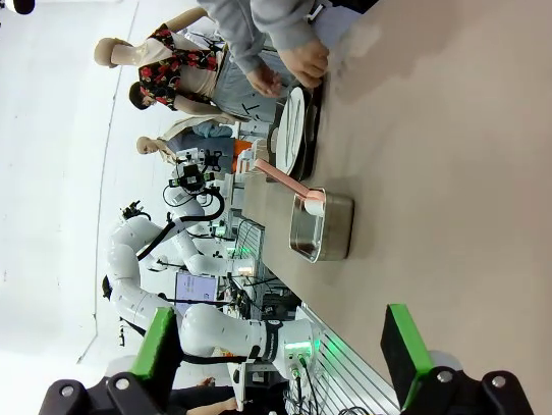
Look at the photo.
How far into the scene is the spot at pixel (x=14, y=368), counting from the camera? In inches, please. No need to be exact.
around 132 in
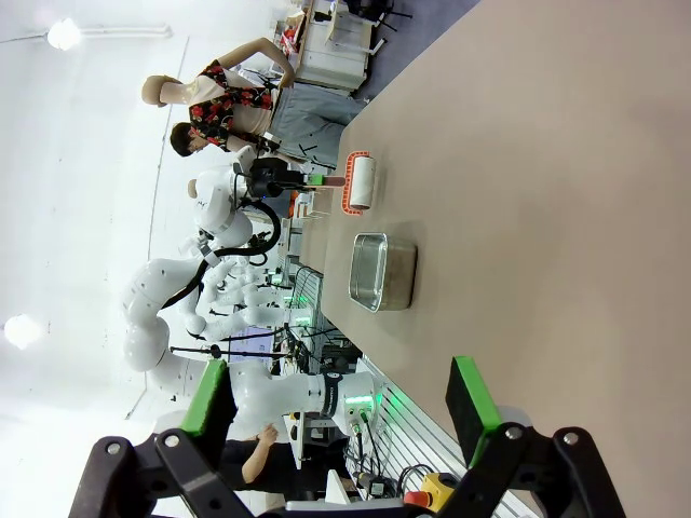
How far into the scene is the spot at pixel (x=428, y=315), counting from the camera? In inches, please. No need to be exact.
around 22 in
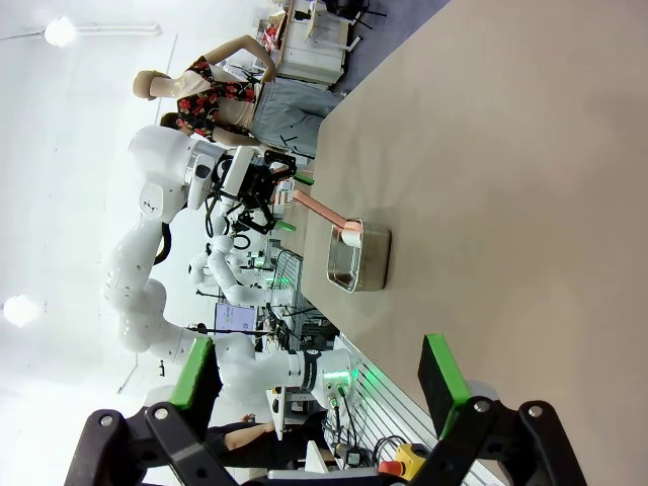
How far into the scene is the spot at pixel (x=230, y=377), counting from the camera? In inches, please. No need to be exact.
around 37 in
